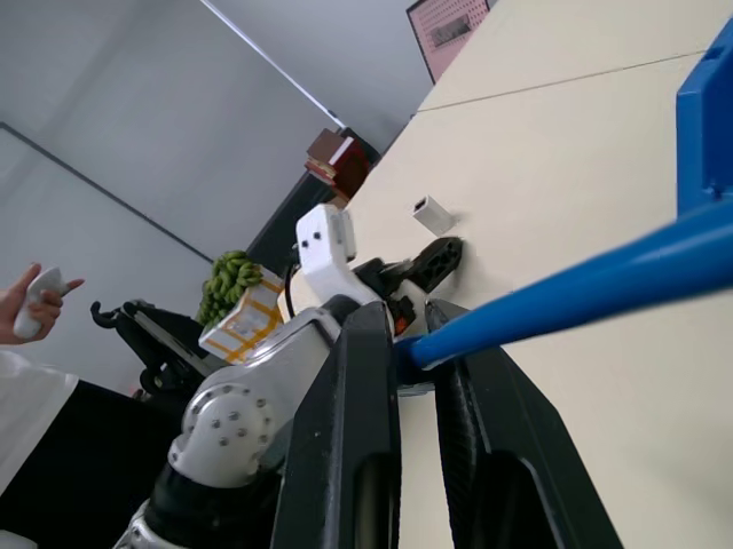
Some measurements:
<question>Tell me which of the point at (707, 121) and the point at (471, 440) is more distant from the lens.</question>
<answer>point at (707, 121)</answer>
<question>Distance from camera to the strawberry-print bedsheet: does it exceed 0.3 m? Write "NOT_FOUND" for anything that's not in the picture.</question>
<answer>NOT_FOUND</answer>
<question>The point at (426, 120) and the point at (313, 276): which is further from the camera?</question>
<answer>point at (426, 120)</answer>
